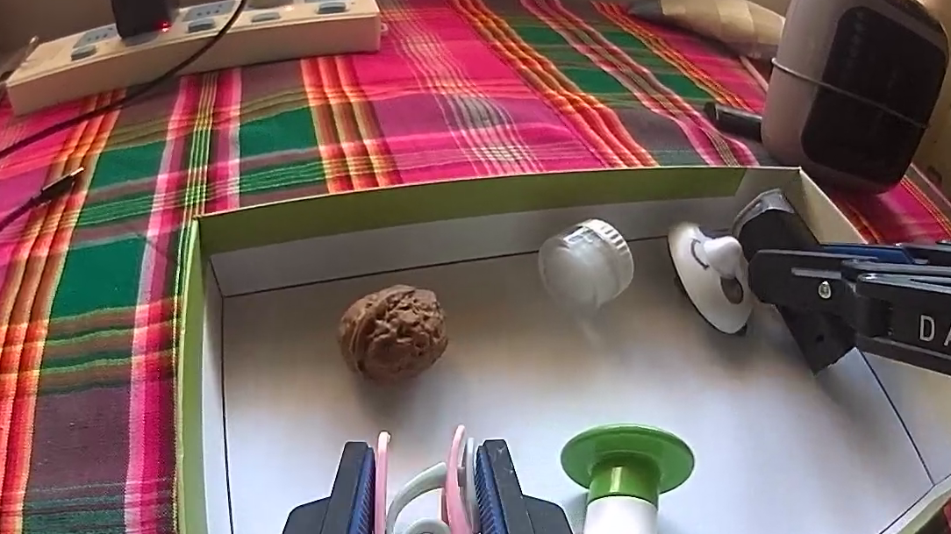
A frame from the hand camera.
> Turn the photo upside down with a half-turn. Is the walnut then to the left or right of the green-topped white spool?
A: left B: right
B
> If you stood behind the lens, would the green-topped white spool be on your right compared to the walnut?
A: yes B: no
A
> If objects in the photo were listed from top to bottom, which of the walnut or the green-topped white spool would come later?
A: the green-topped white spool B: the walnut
A
